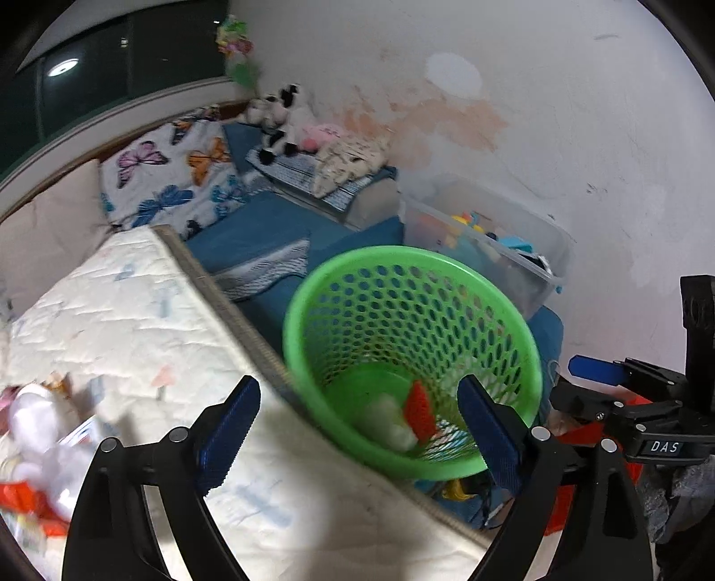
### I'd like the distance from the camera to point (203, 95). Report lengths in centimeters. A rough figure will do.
119 cm

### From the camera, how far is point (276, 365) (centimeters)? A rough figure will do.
24 cm

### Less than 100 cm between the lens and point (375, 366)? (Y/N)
Y

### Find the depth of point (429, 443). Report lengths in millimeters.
395 mm

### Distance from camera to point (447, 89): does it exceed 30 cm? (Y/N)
Y

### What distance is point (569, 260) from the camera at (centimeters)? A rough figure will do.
49 cm

